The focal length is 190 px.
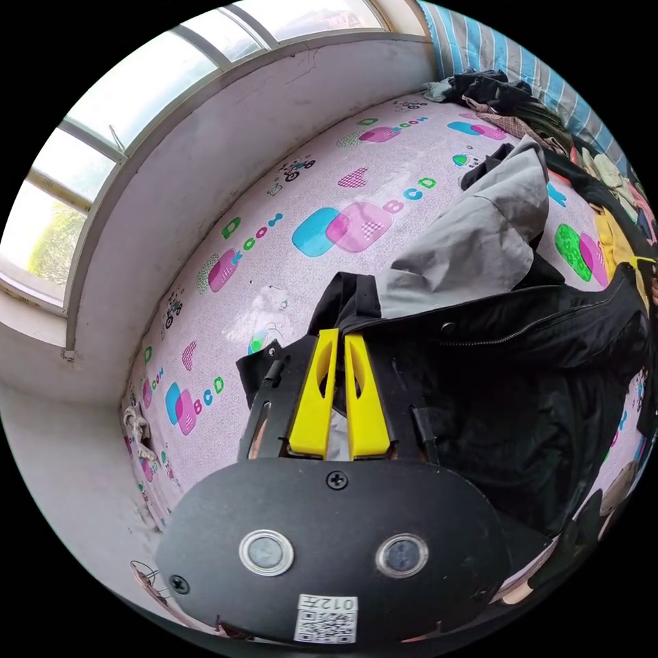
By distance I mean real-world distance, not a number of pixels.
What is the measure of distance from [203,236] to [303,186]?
0.498 m

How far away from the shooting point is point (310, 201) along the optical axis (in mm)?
464

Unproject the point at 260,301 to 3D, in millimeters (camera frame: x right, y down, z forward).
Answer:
(-177, -82, 450)

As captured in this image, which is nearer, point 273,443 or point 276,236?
point 273,443

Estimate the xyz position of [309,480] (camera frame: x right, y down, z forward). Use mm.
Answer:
(-7, 42, 46)

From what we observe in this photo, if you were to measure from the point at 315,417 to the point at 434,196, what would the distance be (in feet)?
1.638

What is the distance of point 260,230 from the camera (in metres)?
0.516

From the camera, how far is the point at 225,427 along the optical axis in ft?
1.384

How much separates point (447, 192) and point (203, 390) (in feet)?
2.700

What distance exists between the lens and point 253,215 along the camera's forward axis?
1.812 feet

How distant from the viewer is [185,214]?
1.762 feet

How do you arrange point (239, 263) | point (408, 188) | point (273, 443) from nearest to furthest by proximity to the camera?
point (273, 443), point (408, 188), point (239, 263)

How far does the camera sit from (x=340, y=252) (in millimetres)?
393

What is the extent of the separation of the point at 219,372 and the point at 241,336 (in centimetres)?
12.5

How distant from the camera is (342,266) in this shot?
0.383 metres

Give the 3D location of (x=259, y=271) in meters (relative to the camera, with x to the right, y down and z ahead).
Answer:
(-0.193, -0.168, 0.474)

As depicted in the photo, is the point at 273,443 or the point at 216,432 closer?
the point at 273,443

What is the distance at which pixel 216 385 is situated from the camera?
46.0 cm

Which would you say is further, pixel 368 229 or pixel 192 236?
pixel 192 236

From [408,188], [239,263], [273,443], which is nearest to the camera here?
[273,443]

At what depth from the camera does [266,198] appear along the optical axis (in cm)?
55.0

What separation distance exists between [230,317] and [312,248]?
28.5 centimetres

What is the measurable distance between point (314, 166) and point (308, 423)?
0.743m
